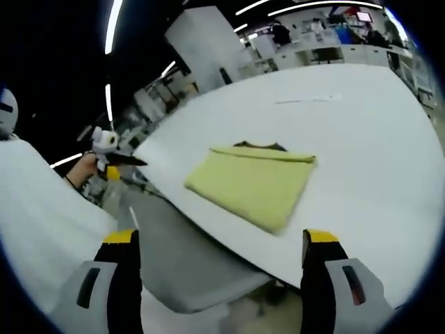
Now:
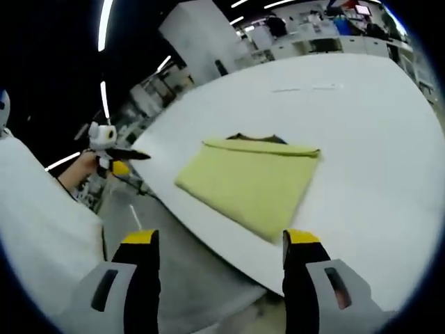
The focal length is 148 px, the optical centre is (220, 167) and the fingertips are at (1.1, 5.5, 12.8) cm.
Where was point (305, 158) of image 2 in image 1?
[302, 164]
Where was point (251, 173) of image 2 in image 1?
[255, 176]
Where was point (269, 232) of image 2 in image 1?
[271, 226]
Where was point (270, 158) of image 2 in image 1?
[272, 163]
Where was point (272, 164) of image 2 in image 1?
[273, 169]
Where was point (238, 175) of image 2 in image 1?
[244, 178]
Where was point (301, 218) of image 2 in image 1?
[298, 216]
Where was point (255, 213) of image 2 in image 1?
[259, 211]
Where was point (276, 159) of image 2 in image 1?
[277, 164]
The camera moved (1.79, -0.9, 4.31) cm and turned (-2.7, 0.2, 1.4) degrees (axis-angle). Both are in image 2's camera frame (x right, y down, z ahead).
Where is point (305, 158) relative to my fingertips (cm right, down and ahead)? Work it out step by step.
Match in image 1: (302, 164)
Lens distortion: too large to triangulate
Estimated depth: about 25.2 cm
Right of the camera: about 16.5 cm
Down from the camera: about -1.6 cm
Offset = (right, down, depth) - fingertips = (16.5, -1.6, 25.2) - (1.1, 5.5, 12.8) = (15.4, -7.1, 12.4) cm
Between the fingers? no
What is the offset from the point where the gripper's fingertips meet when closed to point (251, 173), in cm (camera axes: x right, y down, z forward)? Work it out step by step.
Match in image 1: (255, 176)
Lens distortion: small
With the camera's turn undone = (255, 176) rotated by (2.7, -0.2, -1.4) degrees = (255, 168)
Shift in y = 168 - 173 = -5 px, too small to triangulate
Estimated depth: about 30.7 cm
Right of the camera: about 6.6 cm
Down from the camera: about 1.3 cm
Offset = (right, down, depth) - fingertips = (6.6, 1.3, 30.7) - (1.1, 5.5, 12.8) = (5.5, -4.2, 17.9) cm
Between the fingers? no
